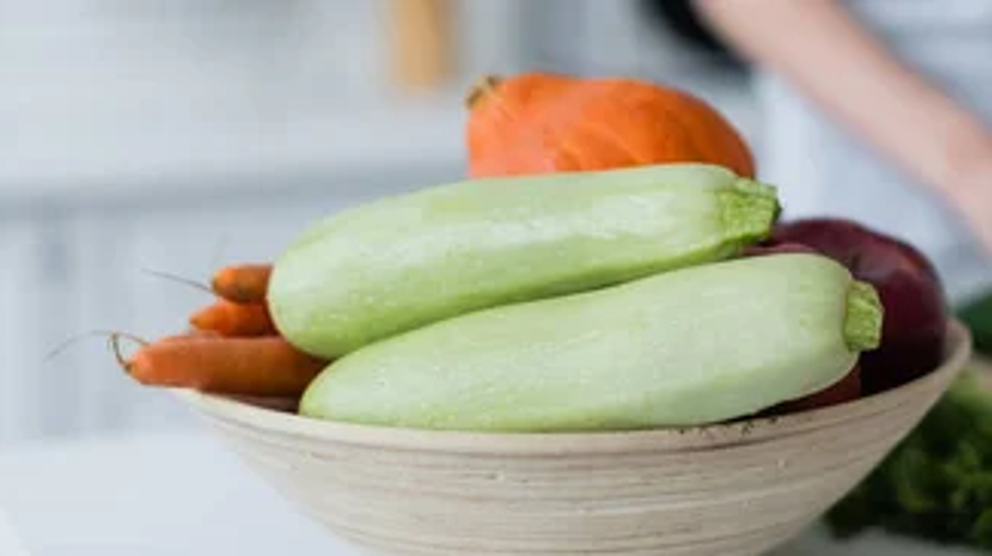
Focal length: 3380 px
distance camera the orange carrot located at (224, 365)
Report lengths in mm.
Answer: It's about 1194 mm away.
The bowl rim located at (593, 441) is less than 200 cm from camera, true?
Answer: Yes.
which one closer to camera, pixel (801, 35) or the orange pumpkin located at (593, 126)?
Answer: I'd say the orange pumpkin located at (593, 126).
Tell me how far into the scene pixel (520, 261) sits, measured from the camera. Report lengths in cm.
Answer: Somewhere near 114.3 cm.
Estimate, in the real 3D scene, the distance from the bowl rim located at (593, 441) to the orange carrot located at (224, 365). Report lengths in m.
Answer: It comes to 0.152 m.
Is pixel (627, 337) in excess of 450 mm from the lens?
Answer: Yes.
